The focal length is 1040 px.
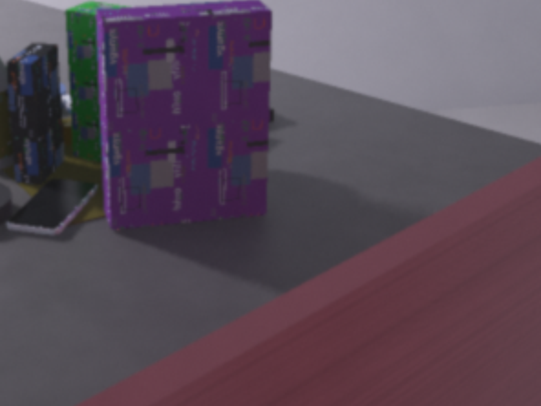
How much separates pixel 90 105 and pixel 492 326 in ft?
3.05

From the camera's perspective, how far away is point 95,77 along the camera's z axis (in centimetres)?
141.2

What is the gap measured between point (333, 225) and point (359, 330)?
31.94 inches

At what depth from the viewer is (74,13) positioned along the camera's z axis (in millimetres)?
1389

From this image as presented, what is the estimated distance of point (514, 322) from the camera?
632 millimetres

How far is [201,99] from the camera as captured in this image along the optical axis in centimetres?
123.5

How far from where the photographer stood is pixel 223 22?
120.3cm

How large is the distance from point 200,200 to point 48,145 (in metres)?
0.25

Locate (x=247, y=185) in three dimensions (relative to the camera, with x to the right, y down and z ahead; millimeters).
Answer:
(-28, -22, 1299)

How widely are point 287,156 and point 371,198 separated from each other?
0.17 m

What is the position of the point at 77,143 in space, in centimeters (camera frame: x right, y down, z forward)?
(-27.5, -8.5, 147.2)

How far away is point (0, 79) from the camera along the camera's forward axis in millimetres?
1389

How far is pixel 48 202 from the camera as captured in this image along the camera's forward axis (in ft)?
4.34

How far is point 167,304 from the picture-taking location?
1.12 meters

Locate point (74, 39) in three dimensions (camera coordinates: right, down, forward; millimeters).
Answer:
(-268, -224, 1405)

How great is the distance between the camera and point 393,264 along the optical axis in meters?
0.51
